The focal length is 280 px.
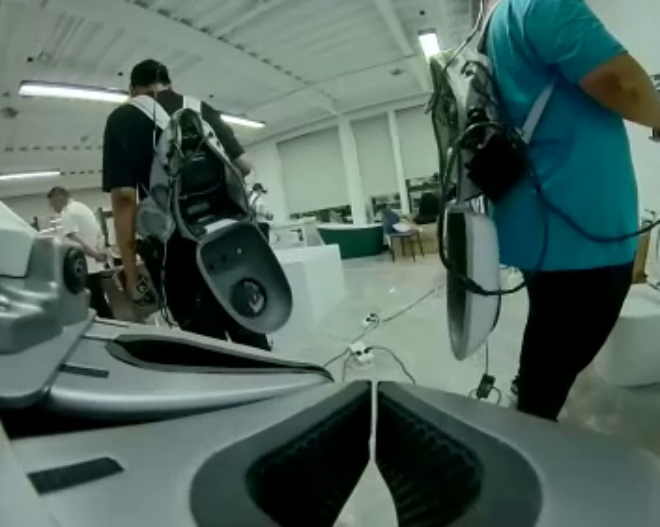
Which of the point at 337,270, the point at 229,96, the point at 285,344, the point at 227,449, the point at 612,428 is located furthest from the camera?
the point at 229,96

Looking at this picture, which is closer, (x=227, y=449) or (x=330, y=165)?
(x=227, y=449)

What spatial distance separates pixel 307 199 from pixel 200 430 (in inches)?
194.55

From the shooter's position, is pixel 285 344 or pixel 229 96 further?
pixel 229 96

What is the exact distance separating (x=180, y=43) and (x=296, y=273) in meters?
2.50

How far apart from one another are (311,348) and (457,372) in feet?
3.33

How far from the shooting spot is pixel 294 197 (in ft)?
16.08

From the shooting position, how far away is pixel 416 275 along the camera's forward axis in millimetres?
3246

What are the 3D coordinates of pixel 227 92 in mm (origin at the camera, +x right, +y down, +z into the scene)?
(-1499, -2350, 3550)

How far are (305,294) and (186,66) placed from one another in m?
2.92

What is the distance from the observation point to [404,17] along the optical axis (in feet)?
7.61

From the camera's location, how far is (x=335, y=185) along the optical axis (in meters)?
4.71

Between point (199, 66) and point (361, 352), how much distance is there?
3464 millimetres

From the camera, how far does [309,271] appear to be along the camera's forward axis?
234.3 cm

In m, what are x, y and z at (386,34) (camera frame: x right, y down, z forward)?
(0.552, -2.604, 2.618)

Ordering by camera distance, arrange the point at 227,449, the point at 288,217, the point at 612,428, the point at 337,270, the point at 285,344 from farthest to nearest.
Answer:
the point at 288,217 → the point at 337,270 → the point at 285,344 → the point at 612,428 → the point at 227,449

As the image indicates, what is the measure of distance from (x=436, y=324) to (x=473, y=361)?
1.826 ft

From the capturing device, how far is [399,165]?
4376 millimetres

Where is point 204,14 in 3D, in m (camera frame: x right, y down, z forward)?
(-1.228, -2.220, 1.993)

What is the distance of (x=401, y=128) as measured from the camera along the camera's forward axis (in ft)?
14.03

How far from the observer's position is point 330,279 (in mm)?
2660

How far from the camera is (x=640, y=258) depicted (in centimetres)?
94.6

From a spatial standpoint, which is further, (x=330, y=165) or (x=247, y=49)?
(x=330, y=165)
